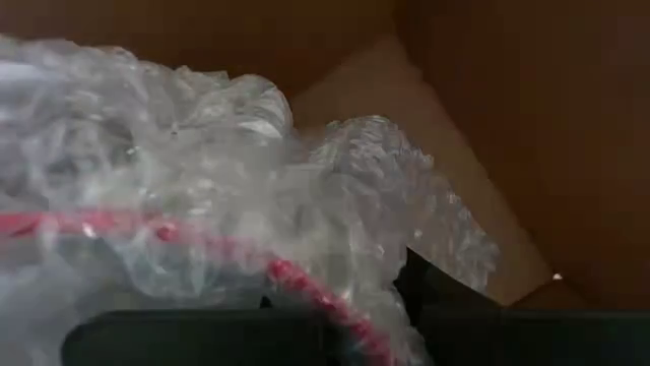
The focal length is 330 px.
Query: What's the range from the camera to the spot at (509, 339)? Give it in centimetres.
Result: 3.5 centimetres.
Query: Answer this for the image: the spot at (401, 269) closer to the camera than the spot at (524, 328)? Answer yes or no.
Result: No.
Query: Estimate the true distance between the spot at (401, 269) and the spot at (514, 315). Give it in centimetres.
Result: 3.8 centimetres.
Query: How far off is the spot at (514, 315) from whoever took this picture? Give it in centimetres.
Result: 3.5 centimetres.
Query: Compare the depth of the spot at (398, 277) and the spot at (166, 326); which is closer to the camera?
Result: The spot at (166, 326).
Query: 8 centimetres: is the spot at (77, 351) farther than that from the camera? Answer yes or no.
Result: No.
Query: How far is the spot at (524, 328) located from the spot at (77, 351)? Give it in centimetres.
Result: 4.8 centimetres.
